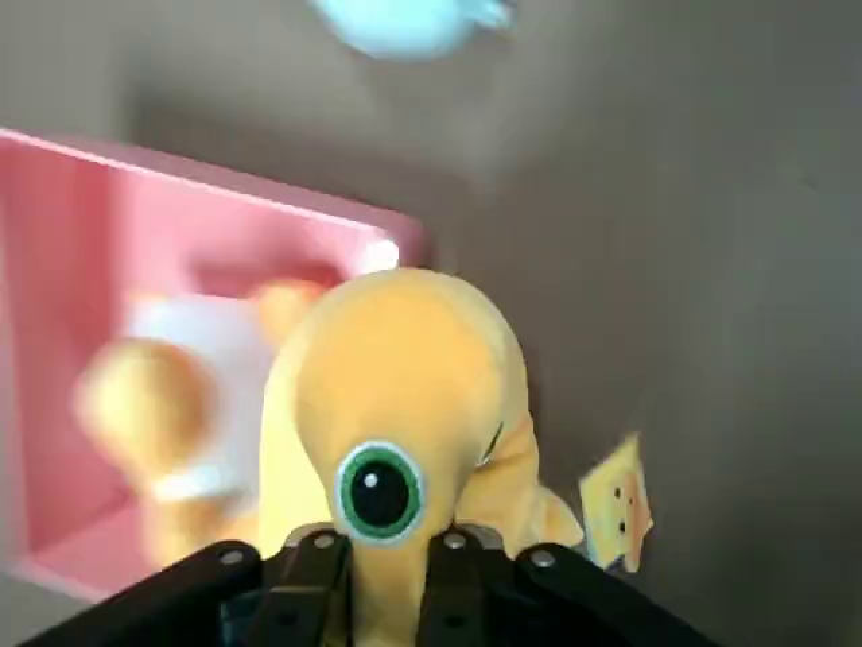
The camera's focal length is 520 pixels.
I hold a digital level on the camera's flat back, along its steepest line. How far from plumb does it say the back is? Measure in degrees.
69°

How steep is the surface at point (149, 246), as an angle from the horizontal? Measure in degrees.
4°

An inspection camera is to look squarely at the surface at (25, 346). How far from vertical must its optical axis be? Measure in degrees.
85°

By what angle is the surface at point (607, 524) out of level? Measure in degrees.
5°

